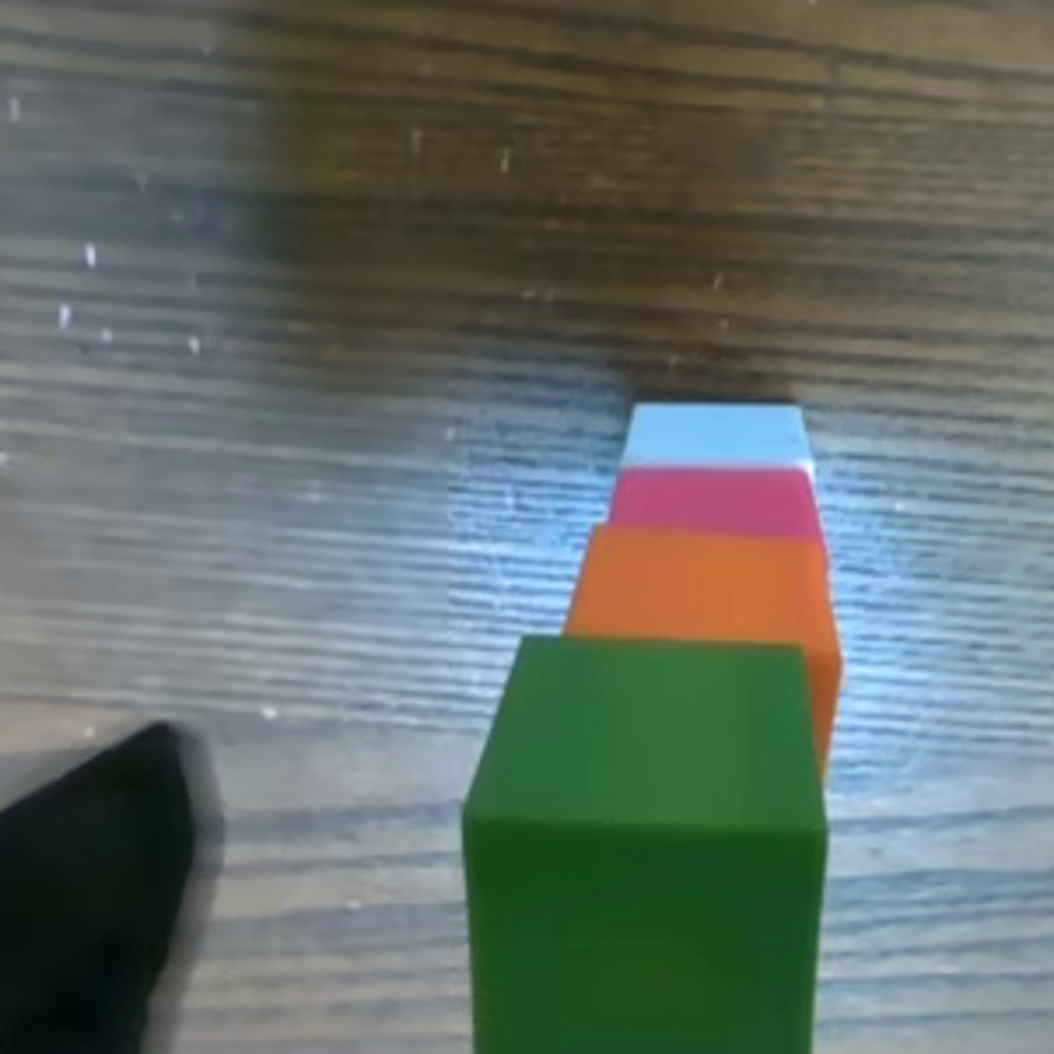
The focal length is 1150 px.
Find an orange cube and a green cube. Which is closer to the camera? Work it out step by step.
Orange cube: pixel (677, 583), depth ≈ 11.6 cm
Green cube: pixel (646, 821), depth ≈ 8.3 cm
Comparison: 8.3 < 11.6
Closer: green cube
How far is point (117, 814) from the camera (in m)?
0.098
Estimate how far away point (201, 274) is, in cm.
17.4
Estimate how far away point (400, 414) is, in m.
0.179
